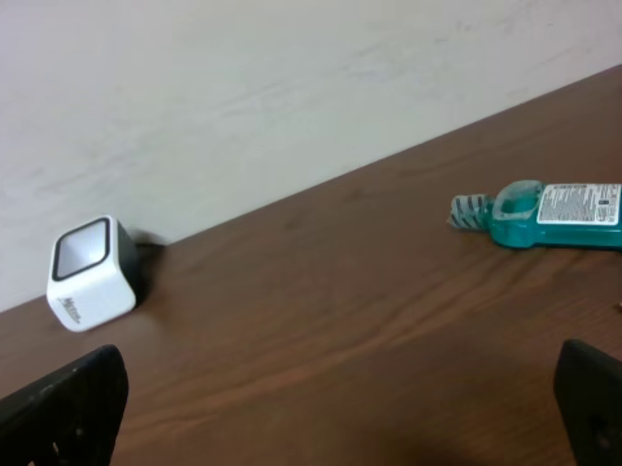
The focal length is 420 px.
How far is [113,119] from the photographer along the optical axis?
548 mm

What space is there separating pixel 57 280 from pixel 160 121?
0.23 m

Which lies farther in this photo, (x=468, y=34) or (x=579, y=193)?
(x=468, y=34)

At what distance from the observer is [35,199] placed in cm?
58.1

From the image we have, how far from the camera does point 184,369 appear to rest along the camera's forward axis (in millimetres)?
388

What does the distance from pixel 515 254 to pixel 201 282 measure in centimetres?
34.7

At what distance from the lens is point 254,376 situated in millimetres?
349

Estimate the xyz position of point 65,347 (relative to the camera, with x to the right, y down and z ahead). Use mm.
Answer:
(-283, 133, 499)

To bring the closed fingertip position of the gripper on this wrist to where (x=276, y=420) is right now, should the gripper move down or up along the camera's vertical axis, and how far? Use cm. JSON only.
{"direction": "down", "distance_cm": 10.0}

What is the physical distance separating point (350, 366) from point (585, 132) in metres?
0.41

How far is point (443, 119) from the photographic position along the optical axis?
24.07 inches

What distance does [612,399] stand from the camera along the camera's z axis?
2.82 inches

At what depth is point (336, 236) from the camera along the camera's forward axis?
487 millimetres

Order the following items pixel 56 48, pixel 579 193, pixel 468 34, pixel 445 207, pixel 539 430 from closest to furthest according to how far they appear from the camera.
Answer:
pixel 539 430 < pixel 579 193 < pixel 445 207 < pixel 56 48 < pixel 468 34

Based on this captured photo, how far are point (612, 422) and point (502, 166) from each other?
46.4 cm

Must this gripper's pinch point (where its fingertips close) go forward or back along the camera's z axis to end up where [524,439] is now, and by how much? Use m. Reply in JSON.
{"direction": "forward", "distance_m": 0.134}

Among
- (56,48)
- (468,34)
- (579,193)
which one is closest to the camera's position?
(579,193)

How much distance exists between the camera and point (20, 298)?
0.65 m

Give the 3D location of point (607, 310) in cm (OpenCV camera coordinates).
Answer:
(20.6, 5.4, 27.8)

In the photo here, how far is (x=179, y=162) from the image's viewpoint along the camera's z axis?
0.58 meters

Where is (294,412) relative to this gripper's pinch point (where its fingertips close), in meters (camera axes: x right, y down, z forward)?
(-0.016, 0.095, 0.209)

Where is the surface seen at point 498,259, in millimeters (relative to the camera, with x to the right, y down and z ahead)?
(164, 23, 359)

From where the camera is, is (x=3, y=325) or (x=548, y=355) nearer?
(x=548, y=355)

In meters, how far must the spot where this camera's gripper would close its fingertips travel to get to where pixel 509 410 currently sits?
0.20

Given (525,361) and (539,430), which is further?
(525,361)

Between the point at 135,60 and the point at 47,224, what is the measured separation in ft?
0.86

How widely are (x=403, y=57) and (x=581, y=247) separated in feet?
1.16
